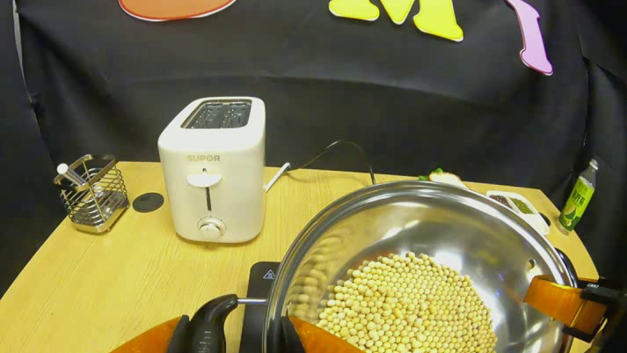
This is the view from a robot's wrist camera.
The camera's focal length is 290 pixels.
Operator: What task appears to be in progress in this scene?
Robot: Handling a metal pan
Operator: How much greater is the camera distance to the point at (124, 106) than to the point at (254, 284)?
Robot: 23.7 centimetres
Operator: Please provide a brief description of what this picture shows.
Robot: A light wooden table set against black fabric holds a white toaster, a wire basket and a large metal pan containing many small, round, pale yellow items, with orange and black gripper parts visible at the edge of the view.
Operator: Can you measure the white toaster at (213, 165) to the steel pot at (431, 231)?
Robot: 23.1 centimetres
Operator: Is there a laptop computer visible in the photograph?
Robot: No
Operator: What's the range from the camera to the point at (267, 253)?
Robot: 34.1 centimetres
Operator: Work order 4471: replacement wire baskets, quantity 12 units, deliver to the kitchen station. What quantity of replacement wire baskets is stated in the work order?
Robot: 12 units
